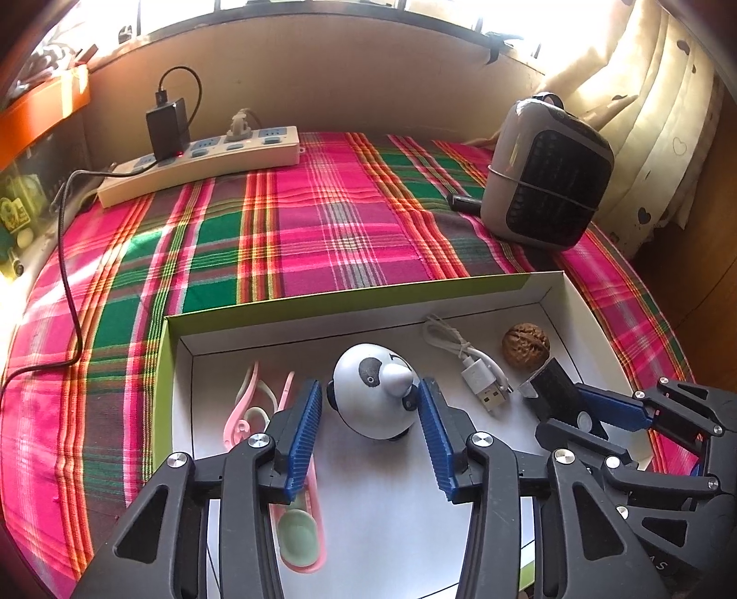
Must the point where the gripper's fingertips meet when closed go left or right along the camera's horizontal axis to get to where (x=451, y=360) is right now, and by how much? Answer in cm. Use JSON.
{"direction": "right", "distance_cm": 4.6}

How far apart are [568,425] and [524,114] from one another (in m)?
0.21

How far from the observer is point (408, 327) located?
0.16 meters

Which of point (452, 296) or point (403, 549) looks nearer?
point (403, 549)

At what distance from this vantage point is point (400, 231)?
217 mm

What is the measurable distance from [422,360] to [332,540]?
101mm

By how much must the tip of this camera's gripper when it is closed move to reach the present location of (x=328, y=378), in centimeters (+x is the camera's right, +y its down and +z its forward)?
(-2.0, -0.3, 0.5)

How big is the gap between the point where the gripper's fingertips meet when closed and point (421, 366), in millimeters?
33

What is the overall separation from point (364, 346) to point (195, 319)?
0.257 ft

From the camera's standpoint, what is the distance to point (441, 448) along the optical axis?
7.9 cm

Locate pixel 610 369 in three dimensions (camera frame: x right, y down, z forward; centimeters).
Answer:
(15.3, 3.6, 12.8)

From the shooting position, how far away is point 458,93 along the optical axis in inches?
13.93

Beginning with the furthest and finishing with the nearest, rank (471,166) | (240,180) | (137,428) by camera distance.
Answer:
(471,166) > (240,180) > (137,428)

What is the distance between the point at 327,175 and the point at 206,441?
10.03 inches

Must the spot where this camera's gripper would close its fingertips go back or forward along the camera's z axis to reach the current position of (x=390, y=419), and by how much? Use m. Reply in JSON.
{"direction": "back", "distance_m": 0.022}

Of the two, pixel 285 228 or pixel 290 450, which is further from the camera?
pixel 285 228

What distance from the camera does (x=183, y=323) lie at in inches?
4.38

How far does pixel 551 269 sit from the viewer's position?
0.726ft

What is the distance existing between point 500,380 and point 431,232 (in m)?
0.14

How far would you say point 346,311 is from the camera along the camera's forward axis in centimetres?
13.6

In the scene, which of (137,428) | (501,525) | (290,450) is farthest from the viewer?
(137,428)

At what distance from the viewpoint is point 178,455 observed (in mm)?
63

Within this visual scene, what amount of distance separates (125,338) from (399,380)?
0.544 feet

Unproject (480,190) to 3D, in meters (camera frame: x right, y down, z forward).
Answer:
(0.132, -0.145, 0.295)

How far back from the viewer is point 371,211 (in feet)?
0.75

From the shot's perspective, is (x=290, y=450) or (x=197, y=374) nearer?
(x=290, y=450)

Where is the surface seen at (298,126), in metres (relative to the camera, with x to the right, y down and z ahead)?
(-0.110, -0.292, 0.364)
